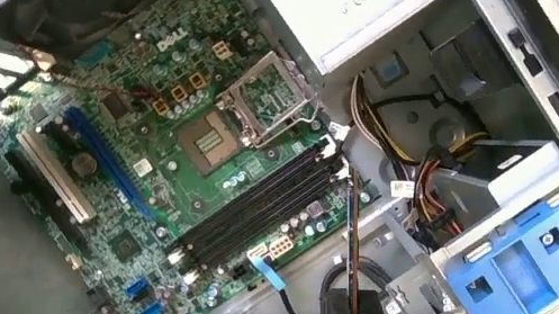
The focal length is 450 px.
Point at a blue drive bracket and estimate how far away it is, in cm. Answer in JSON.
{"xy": [551, 248], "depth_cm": 22.2}
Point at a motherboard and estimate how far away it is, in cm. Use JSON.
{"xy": [174, 158], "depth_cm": 36.5}
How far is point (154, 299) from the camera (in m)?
0.38
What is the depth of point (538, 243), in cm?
21.7
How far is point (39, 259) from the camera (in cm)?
34.9
